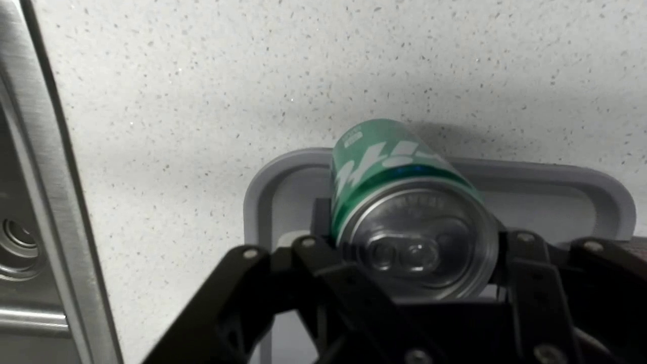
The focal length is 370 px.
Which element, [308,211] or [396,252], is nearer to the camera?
[396,252]

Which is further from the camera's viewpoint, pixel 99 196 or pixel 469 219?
pixel 99 196

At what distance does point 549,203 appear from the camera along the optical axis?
29.5 centimetres

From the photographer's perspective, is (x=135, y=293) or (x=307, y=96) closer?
(x=307, y=96)

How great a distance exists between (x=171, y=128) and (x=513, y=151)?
260mm

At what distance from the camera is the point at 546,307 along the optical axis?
8.2 centimetres

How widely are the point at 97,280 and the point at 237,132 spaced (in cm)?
20.6

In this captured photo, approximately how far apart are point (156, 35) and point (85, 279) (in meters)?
0.24

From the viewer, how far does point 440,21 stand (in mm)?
242

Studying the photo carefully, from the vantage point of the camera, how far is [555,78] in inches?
10.04

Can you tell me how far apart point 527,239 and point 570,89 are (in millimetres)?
189

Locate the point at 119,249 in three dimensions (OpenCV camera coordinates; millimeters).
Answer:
(-186, 64, 331)

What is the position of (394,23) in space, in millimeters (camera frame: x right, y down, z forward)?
(44, -102, 244)

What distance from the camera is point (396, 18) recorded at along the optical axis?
0.24m

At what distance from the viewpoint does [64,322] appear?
1.678 ft

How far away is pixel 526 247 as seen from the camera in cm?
11.8

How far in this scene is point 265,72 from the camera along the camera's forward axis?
26.0cm

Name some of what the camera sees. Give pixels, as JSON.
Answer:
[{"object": "green can", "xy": [389, 151]}]
